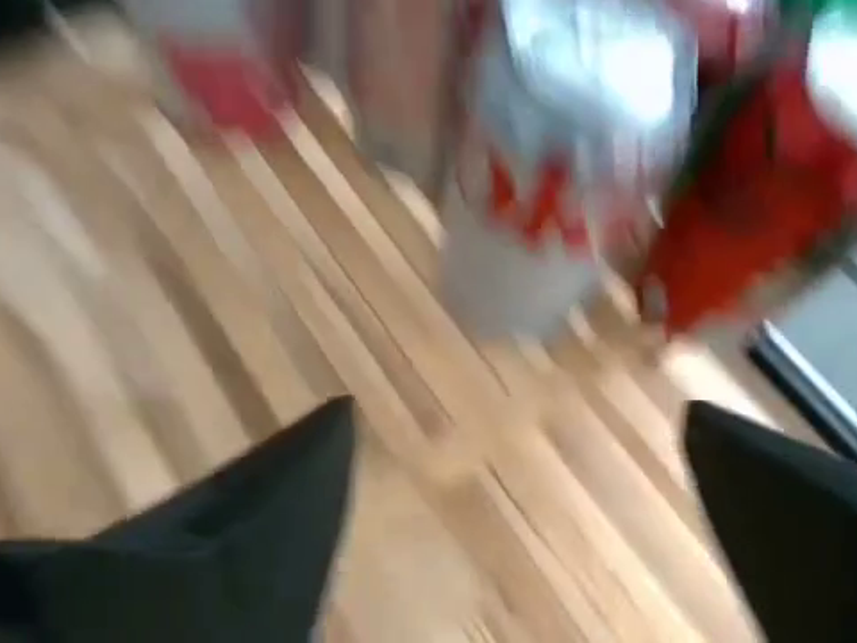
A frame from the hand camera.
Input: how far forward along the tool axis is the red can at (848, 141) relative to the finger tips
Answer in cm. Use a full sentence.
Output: The approach depth from the fingertips to the red can at (848, 141) is about 7.6 cm.
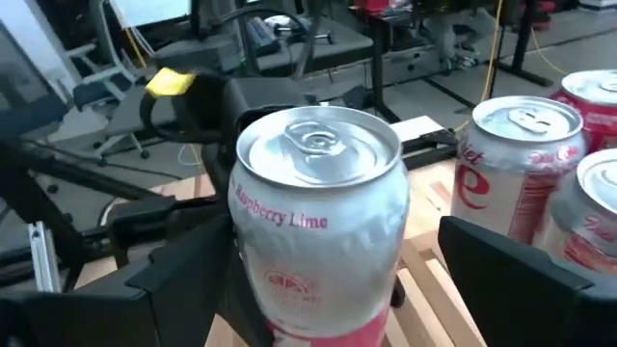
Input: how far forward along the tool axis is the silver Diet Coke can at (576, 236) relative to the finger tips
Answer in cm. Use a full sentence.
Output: The approach depth from the fingertips to the silver Diet Coke can at (576, 236) is about 1.8 cm.
